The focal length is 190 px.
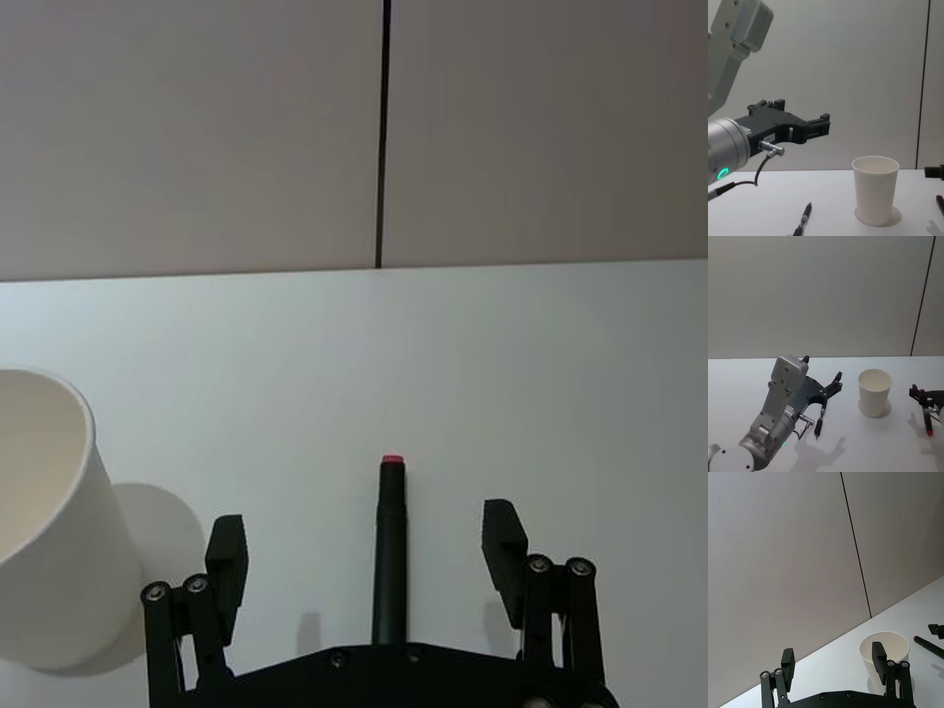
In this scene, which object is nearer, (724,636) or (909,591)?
(724,636)

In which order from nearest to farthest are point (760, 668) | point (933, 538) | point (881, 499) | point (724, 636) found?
1. point (724, 636)
2. point (760, 668)
3. point (881, 499)
4. point (933, 538)

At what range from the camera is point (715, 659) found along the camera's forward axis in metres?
0.438

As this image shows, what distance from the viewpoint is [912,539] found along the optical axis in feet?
2.138

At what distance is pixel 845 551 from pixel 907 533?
0.807 ft

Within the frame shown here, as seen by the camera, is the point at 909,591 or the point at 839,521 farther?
the point at 909,591

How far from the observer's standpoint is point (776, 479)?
41.2cm

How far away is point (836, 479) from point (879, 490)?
0.466ft

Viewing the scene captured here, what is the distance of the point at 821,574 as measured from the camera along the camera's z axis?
0.518m

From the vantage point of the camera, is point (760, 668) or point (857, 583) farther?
point (857, 583)

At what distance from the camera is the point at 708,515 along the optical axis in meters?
0.372

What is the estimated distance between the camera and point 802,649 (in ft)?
1.770

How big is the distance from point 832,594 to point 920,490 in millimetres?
445

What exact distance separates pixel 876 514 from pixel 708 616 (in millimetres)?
506

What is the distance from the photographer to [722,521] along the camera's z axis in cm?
38.5

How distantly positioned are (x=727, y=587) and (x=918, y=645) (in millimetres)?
468

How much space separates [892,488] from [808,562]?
338 millimetres

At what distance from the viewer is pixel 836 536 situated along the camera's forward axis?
513 millimetres

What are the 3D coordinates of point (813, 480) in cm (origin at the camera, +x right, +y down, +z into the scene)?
(-3.1, -25.7, 44.9)

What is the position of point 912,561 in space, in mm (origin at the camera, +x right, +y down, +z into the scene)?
(303, -101, 675)

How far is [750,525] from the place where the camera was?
0.410 meters

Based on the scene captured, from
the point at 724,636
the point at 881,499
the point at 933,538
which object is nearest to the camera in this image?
the point at 724,636

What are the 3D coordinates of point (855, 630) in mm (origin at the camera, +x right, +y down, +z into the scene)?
(90, 125, 598)
